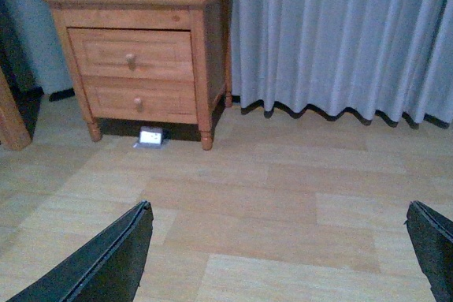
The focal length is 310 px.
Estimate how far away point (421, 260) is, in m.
0.093
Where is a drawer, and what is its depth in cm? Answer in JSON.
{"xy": [131, 54], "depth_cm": 89.8}
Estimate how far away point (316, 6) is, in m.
1.028
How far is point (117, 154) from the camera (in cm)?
108.8
